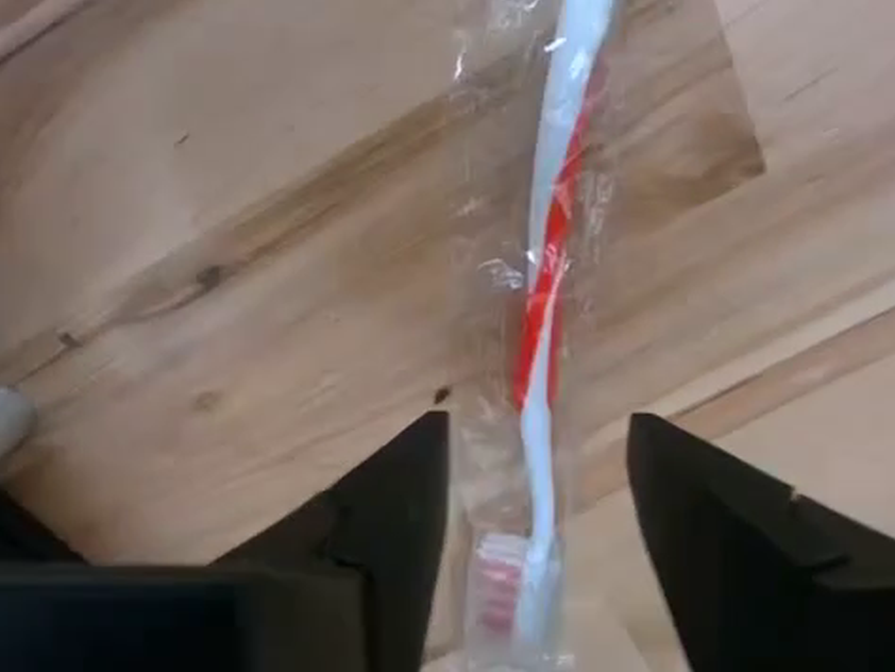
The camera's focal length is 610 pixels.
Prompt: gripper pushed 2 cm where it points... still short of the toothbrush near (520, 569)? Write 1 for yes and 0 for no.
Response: 1

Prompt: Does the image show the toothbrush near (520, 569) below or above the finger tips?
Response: below

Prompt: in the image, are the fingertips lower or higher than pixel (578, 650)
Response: higher

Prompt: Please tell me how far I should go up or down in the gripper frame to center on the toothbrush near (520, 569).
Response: 5.7 cm down

